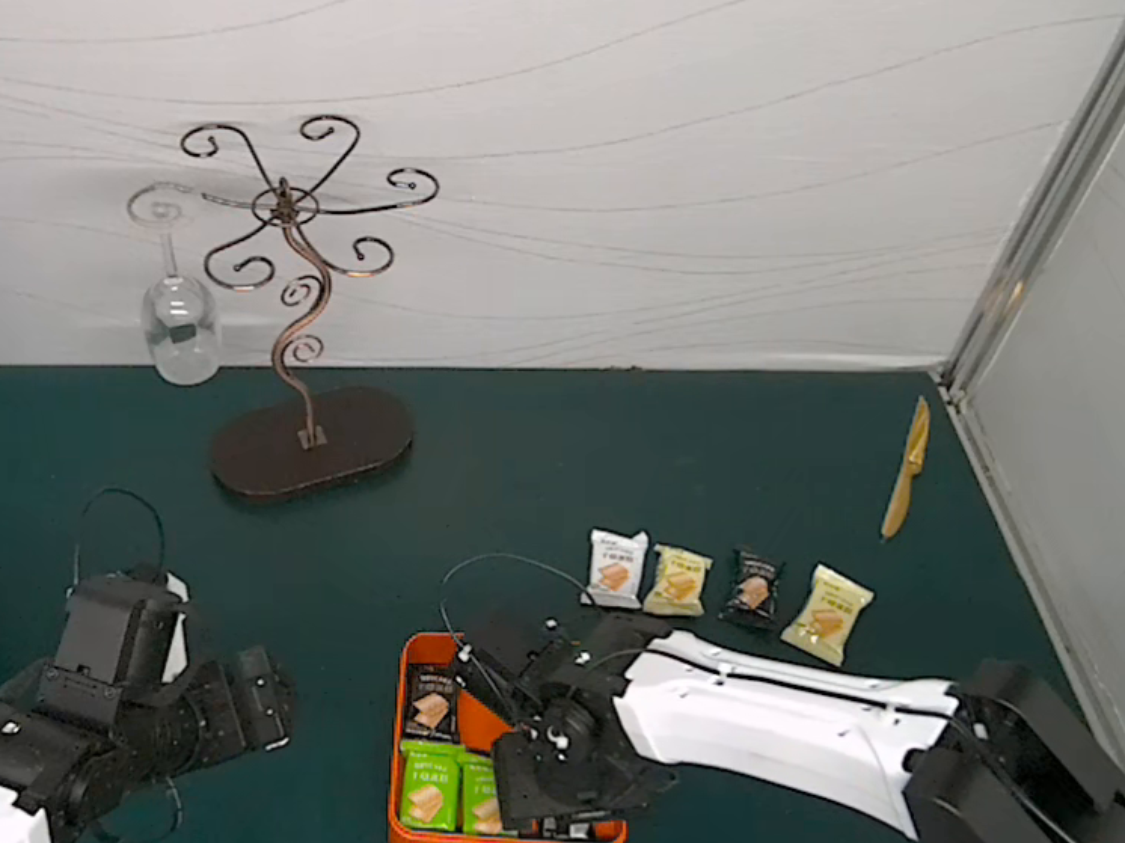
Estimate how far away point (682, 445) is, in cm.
117.1
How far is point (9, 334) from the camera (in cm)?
121.5
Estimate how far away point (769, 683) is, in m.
0.577
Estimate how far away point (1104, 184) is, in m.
1.040
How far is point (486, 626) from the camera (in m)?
0.736
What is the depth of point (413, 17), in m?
0.951
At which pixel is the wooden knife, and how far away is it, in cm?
(896, 513), 111.8 cm
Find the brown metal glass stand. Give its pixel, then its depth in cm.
(293, 453), 114.9 cm
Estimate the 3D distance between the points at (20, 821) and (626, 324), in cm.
88.5
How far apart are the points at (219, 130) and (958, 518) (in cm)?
82.0
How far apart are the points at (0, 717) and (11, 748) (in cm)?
2.5
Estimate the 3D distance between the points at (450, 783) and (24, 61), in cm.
73.2
